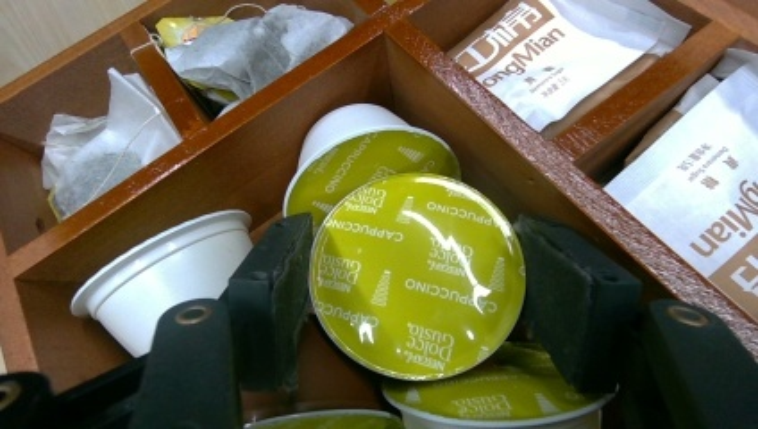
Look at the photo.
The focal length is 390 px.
width of the lid at (417, 281)	4.5 cm
the lid at (417, 281) depth	8.1 cm
